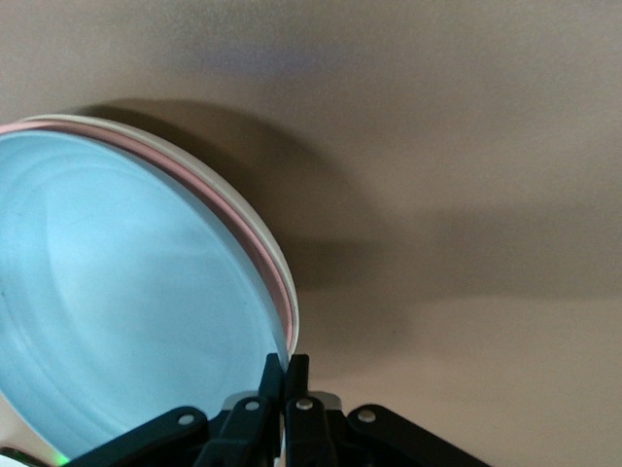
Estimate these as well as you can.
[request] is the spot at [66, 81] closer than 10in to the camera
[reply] yes
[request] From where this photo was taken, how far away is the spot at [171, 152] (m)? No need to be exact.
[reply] I'd estimate 0.15m.
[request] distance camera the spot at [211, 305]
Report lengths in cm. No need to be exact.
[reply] 19cm, roughly.
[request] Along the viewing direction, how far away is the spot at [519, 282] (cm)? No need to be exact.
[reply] Roughly 18cm.
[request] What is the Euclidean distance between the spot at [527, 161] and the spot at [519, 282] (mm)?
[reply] roughly 62mm
